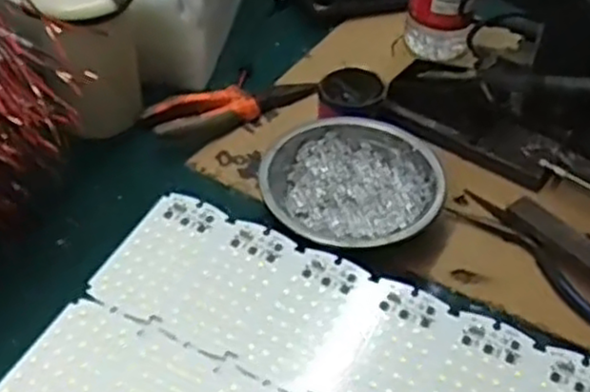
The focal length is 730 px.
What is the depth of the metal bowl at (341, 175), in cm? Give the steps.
Edge pixels: (257, 180), (446, 180)
Physical size ≈ 13.5 cm
Size in the image = 446 - 257 = 189 px
Distance = focal length · physical size / size in the image = 730 · 13.5 / 189 = 52.1 cm
